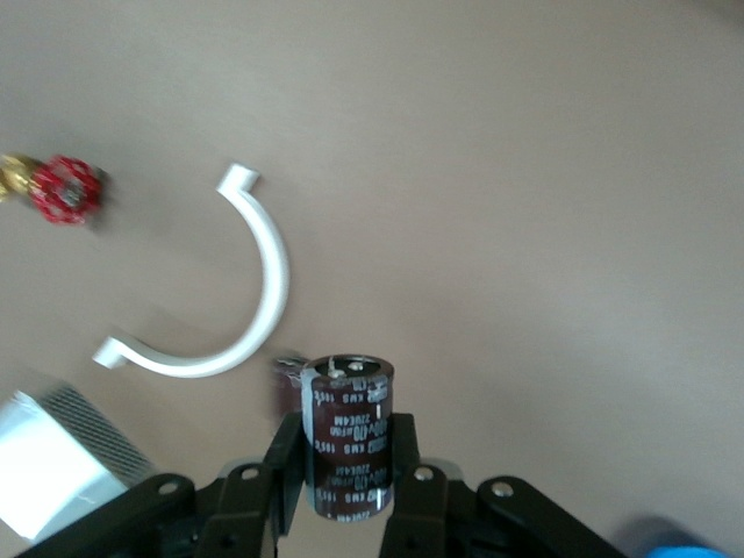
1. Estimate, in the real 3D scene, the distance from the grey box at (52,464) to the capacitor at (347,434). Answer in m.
0.351 m.
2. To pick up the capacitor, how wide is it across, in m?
0.027 m.
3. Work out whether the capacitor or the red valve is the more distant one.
The red valve.
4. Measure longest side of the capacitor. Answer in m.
0.052 m.
